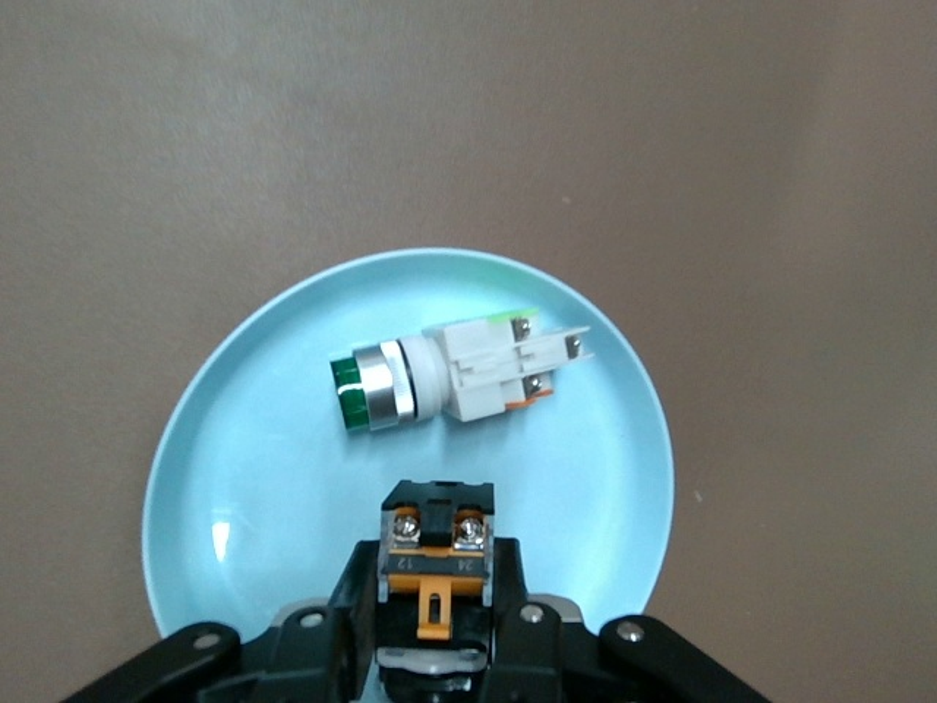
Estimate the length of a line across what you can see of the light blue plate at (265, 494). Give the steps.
True span ≈ 17.5 cm
Opposite edges: (159, 448), (667, 436)
Span in pixels = √((667 − 159)² + (448 − 436)²) = 508 px
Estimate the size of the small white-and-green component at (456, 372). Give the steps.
True span ≈ 7.9 cm
Opposite edges: (338, 395), (581, 348)
Span in pixels = √((581 − 338)² + (395 − 348)²) = 248 px
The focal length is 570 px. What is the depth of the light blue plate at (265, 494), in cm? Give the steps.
Distance = focal length × true span ÷ span in pixels = 570 × 17.5 ÷ 508 = 19.6 cm
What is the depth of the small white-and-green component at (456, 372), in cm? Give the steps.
Distance = focal length × true span ÷ span in pixels = 570 × 7.9 ÷ 248 = 18.2 cm
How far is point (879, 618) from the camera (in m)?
0.282
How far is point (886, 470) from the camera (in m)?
0.276
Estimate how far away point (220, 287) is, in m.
0.184
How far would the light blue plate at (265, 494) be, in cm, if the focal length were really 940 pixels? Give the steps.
Distance = focal length × true span ÷ span in pixels = 940 × 17.5 ÷ 508 = 32.4 cm
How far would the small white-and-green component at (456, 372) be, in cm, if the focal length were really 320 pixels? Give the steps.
Distance = focal length × true span ÷ span in pixels = 320 × 7.9 ÷ 248 = 10.2 cm
